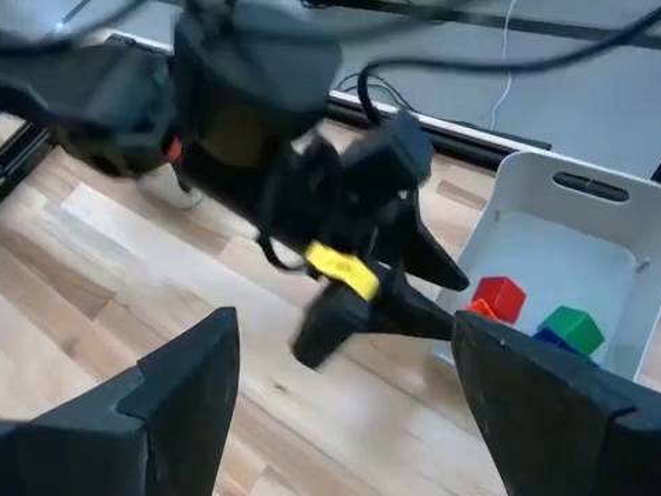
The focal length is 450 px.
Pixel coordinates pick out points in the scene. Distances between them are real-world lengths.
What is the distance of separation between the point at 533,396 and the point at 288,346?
1.206 feet

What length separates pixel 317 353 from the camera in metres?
0.24

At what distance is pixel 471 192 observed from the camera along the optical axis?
47.1 centimetres

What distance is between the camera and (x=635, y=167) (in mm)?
1413

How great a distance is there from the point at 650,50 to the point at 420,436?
1.86 metres

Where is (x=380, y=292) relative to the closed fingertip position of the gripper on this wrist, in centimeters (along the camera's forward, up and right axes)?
(15.4, -0.7, 2.4)

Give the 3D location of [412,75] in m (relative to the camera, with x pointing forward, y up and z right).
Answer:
(1.817, 0.695, 0.326)

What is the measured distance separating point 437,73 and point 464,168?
1.46 m

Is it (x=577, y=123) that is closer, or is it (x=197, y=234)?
(x=197, y=234)

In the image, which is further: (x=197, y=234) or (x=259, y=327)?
(x=197, y=234)

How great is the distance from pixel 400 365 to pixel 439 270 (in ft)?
0.37

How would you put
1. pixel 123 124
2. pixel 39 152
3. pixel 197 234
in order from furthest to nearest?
pixel 39 152
pixel 197 234
pixel 123 124

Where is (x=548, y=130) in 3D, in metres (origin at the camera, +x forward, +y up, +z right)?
(1.547, 0.399, 0.737)

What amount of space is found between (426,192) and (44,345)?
46.0cm

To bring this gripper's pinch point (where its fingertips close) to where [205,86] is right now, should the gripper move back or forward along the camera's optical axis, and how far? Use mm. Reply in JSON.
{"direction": "forward", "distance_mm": 96}

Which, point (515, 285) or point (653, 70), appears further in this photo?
point (653, 70)

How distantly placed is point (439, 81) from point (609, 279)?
1.53m

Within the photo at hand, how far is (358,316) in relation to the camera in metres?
0.22

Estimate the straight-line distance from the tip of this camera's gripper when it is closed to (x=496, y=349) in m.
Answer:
0.04

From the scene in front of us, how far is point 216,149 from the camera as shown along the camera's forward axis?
23.7 cm

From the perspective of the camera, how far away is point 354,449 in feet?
1.22

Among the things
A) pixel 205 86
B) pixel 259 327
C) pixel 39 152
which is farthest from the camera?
pixel 39 152

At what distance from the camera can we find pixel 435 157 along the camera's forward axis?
19.78 inches

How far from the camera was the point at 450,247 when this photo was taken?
0.45 meters

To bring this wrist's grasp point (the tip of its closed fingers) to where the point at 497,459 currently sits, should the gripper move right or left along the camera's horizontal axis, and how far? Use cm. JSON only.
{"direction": "right", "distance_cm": 2.8}

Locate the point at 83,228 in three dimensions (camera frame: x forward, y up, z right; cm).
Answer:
(56.9, 2.6, -32.6)

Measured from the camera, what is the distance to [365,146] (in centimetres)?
25.6
